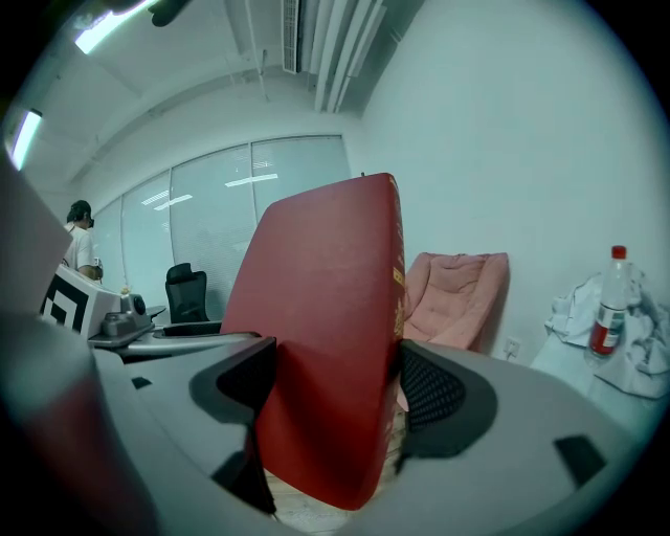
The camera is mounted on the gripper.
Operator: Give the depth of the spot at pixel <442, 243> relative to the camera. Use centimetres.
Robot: 95.9 centimetres.
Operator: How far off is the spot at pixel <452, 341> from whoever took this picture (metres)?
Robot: I'd say 0.477 metres.
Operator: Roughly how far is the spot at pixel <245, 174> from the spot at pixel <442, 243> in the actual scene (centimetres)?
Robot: Estimated: 194.3 centimetres.
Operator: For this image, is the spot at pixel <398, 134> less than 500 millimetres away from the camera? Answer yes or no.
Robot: no
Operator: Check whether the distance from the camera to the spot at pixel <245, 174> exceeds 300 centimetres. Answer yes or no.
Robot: no
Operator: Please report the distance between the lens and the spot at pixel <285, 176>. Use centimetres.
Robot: Close to 151.2 centimetres.
